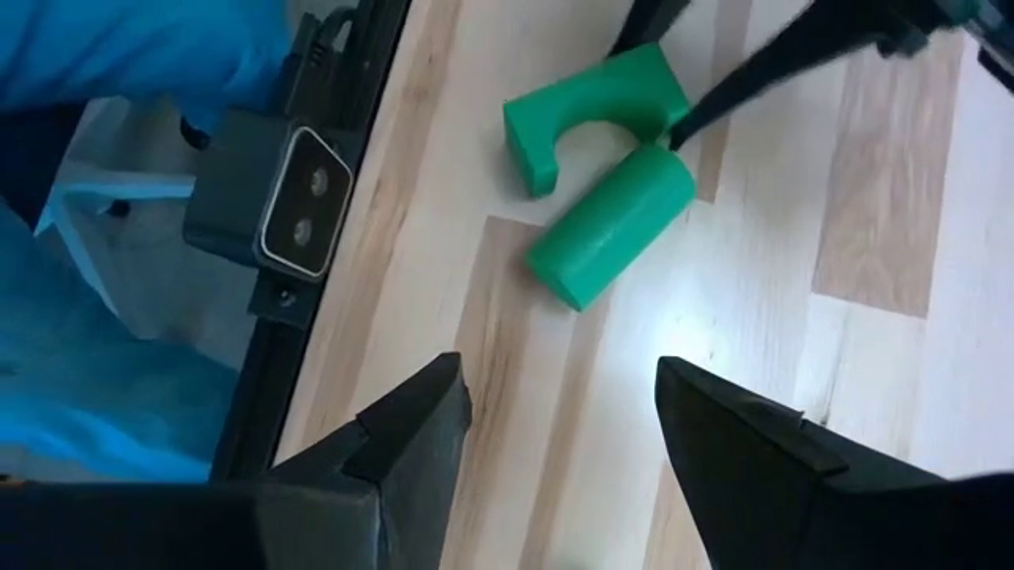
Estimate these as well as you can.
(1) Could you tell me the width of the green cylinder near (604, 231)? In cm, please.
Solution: approximately 2.7 cm
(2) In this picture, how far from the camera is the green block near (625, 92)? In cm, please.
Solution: approximately 18.7 cm
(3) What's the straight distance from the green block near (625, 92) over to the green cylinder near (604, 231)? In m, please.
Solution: approximately 0.054 m
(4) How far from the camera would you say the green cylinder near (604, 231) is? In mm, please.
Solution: approximately 177 mm
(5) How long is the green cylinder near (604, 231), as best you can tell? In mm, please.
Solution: approximately 63 mm
